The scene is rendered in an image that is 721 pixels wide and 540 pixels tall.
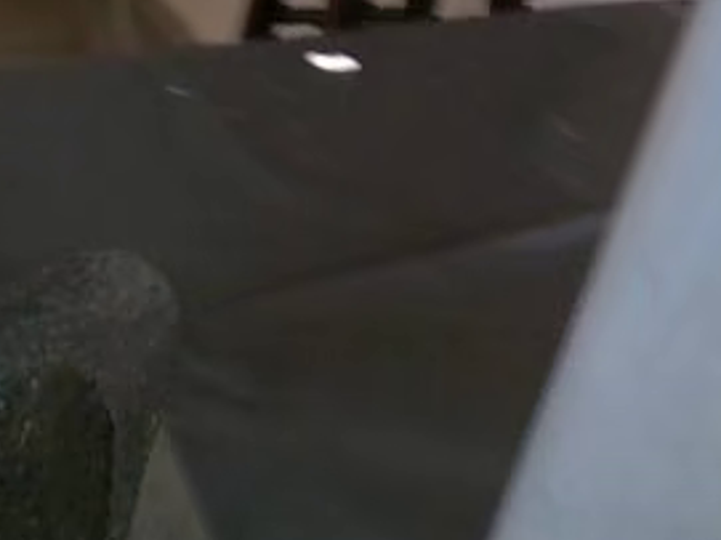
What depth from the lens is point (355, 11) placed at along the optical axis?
3.025ft

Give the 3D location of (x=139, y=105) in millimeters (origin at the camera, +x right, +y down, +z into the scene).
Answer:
(-93, -71, 459)

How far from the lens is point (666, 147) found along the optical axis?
2.30 inches

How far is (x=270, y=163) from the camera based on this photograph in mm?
442

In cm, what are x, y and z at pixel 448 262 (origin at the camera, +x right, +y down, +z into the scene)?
(3.4, -0.4, 41.5)

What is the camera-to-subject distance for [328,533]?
1.022 ft

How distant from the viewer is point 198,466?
1.050 ft

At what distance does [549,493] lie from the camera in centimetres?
6.5

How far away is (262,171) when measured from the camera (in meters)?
0.438

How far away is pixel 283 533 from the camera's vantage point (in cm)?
30.9

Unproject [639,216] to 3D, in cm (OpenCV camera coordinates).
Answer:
(1.6, -0.3, 5.9)

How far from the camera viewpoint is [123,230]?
39.5 centimetres
